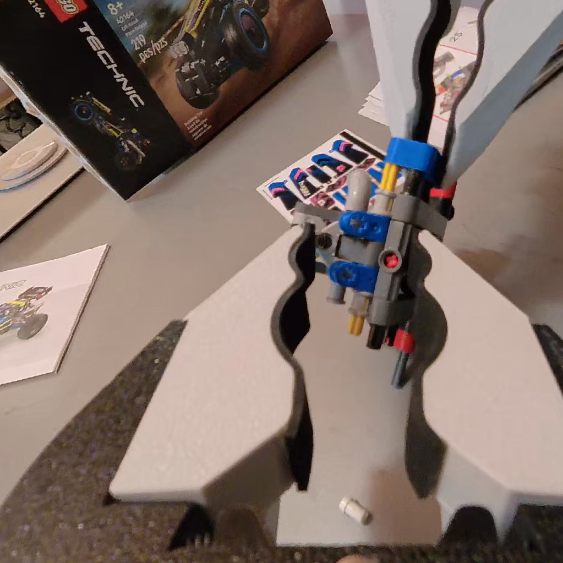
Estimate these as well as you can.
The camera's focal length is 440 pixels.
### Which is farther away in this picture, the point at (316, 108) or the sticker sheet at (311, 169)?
The point at (316, 108) sits farther back.

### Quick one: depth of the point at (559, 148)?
The depth is 8.7in.

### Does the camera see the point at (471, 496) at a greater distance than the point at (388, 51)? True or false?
false

